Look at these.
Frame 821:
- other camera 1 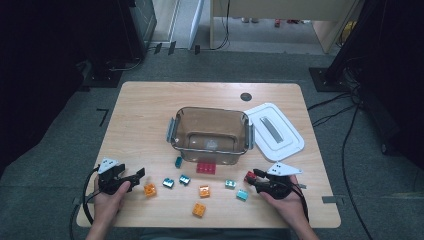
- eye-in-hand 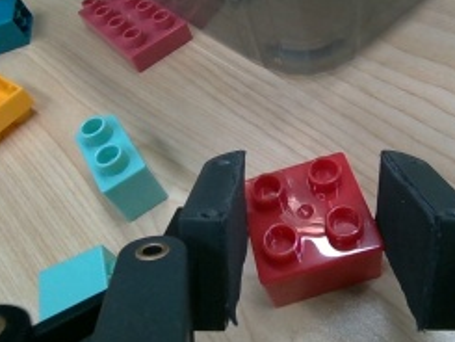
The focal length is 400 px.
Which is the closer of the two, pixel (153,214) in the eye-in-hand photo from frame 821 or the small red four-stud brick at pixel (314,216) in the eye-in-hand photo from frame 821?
The small red four-stud brick at pixel (314,216) in the eye-in-hand photo from frame 821
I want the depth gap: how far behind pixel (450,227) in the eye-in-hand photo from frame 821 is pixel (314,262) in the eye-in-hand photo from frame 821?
0.9 inches
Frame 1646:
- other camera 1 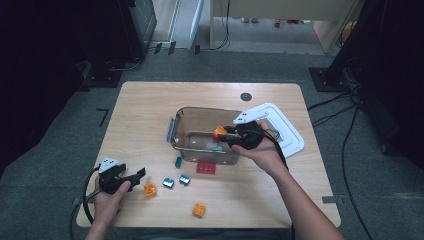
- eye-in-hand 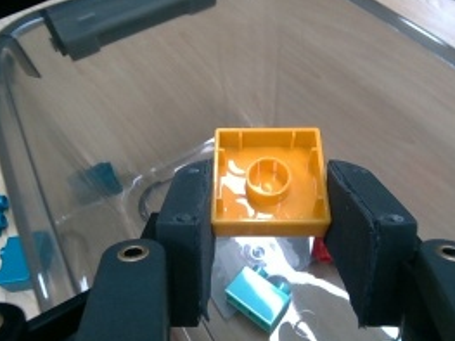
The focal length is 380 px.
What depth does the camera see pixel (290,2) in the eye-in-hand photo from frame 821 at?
5.2 inches
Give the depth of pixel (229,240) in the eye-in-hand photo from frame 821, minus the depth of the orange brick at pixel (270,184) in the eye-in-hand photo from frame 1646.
-1.0 inches
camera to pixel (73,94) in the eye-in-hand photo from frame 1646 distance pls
8.2 inches
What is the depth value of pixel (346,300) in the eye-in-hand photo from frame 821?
4.2 inches
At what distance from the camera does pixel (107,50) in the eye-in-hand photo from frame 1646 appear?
8.3 inches
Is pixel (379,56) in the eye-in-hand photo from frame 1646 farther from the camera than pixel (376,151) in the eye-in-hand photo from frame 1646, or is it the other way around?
Pixel (376,151) in the eye-in-hand photo from frame 1646
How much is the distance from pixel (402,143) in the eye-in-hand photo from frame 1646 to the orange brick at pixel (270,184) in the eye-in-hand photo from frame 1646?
4.5 inches
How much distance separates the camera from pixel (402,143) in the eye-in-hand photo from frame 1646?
7.3 inches
